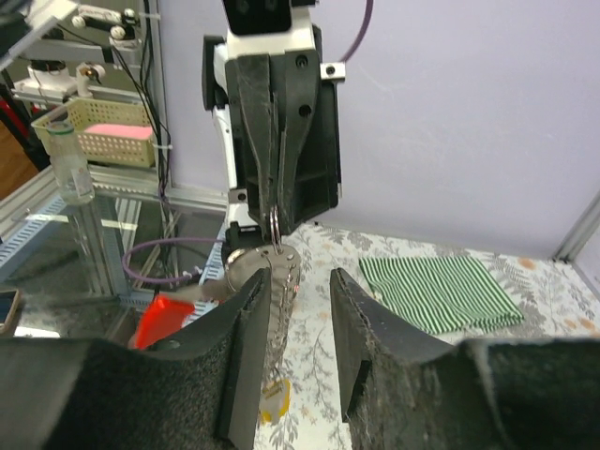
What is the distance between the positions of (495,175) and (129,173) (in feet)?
2.887

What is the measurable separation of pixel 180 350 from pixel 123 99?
139.4cm

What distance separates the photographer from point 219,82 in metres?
0.535

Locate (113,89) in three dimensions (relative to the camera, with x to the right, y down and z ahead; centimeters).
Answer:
(-65.8, -48.5, 126.2)

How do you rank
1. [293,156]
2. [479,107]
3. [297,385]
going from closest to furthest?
[293,156] → [297,385] → [479,107]

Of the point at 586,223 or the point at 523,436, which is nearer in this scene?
the point at 523,436

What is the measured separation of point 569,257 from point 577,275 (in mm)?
90

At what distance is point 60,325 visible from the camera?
1.826 ft

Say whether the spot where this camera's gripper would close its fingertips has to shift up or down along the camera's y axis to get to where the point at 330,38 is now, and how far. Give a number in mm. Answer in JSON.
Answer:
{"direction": "up", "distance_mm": 378}

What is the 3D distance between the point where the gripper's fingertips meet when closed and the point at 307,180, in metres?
0.101

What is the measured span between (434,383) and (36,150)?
183.8 centimetres

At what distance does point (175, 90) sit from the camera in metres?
0.762

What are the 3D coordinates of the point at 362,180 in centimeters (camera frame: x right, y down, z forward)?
(13.8, -11.4, 86.3)

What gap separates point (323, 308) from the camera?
66.1 cm

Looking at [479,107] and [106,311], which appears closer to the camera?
[106,311]

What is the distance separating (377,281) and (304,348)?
0.714ft

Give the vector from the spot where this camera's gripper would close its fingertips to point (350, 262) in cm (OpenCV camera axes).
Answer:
(9.9, 5.0, 62.5)

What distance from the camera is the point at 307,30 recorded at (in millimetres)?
238

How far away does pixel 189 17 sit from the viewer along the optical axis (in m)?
0.678

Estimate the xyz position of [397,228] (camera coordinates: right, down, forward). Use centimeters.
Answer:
(23.9, -0.2, 93.6)

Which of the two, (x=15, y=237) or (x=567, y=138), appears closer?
(x=15, y=237)

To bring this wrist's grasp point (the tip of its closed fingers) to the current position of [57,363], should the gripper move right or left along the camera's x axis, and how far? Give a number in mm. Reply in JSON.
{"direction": "left", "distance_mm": 22}

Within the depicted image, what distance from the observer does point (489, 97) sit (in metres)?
0.732

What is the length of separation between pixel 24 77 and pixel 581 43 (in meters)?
1.562

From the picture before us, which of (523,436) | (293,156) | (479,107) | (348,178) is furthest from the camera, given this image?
(348,178)

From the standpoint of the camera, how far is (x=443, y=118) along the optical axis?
764mm

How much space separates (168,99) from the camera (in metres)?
0.775
